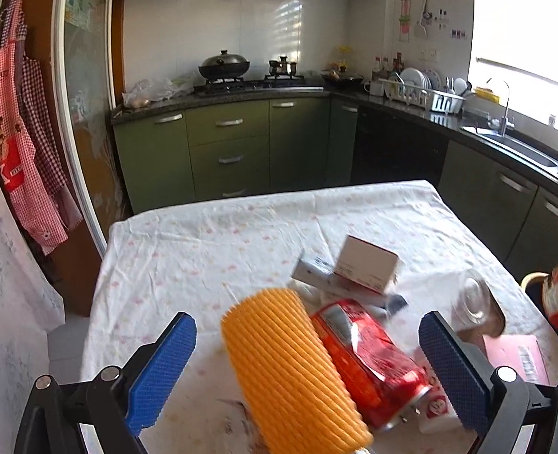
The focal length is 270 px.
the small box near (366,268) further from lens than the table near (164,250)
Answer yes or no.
no

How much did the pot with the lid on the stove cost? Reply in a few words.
Can't tell from the photo.

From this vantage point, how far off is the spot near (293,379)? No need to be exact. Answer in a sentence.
The depth of the spot near (293,379) is 0.14 metres.

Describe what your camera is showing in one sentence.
My gripper is over a table with a white patterned cover in a kitchen, with a bumpy orange-yellow item, a shiny red can and other small objects piled on it, and green cabinets and a stove behind.

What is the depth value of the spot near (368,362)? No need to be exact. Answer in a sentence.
In this image, the depth of the spot near (368,362) is roughly 0.17 metres.

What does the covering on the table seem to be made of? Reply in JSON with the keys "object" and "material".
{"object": "table covering", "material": "fabric"}

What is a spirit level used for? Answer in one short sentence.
It checks whether a surface is perfectly horizontal or vertical.

